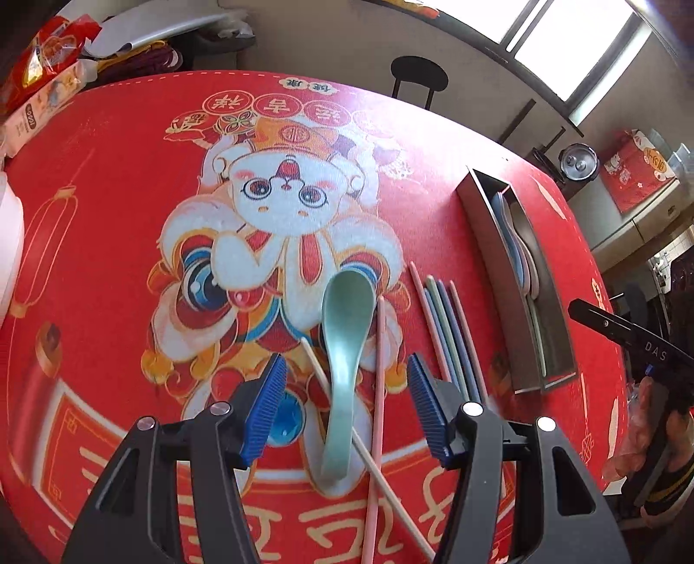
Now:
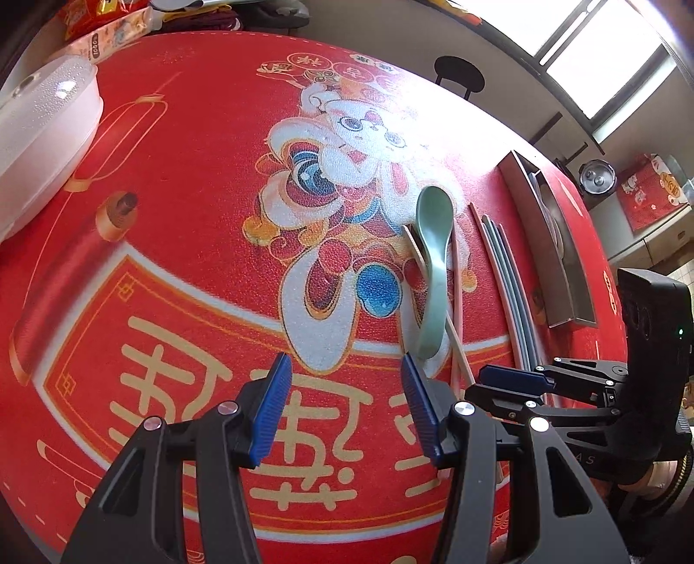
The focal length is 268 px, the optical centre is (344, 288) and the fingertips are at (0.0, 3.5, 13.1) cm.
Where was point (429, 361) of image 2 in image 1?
[340, 481]
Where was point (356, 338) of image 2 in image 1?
[258, 468]
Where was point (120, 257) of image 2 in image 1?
[60, 394]
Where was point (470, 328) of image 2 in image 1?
[395, 434]
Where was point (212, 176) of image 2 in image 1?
[112, 302]
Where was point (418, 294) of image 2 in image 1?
[325, 413]
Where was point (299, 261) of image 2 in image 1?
[193, 398]
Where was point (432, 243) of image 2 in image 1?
[338, 354]
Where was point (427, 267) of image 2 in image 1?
[330, 385]
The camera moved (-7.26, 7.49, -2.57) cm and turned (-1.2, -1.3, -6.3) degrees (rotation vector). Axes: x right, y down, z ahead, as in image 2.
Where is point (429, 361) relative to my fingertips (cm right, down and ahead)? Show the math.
Same point in image 1: (340, 481)
Lens distortion: too large to triangulate
Depth ≈ 17.7 cm
Right of the camera ≈ 6.0 cm
Down from the camera ≈ 5.1 cm
From the fingertips = (right, down, depth) − fingertips = (6.0, 5.1, 17.7) − (0.0, 3.5, 13.1) = (6.0, 1.6, 4.6) cm
Between the fingers? no
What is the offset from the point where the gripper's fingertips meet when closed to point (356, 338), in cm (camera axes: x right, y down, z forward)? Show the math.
Same point in image 1: (258, 468)
Lens distortion: too large to triangulate
Depth ≈ 16.7 cm
Right of the camera = (x − centre x) × depth ÷ focal length = (356 − 344) × 16.7 ÷ 268 = 0.7 cm
Down from the camera = (y − centre y) × depth ÷ focal length = (338 − 288) × 16.7 ÷ 268 = 3.1 cm
From the fingertips = (right, down, depth) − fingertips = (0.7, 3.1, 16.7) − (0.0, 3.5, 13.1) = (0.7, -0.4, 3.6) cm
Between the fingers? no
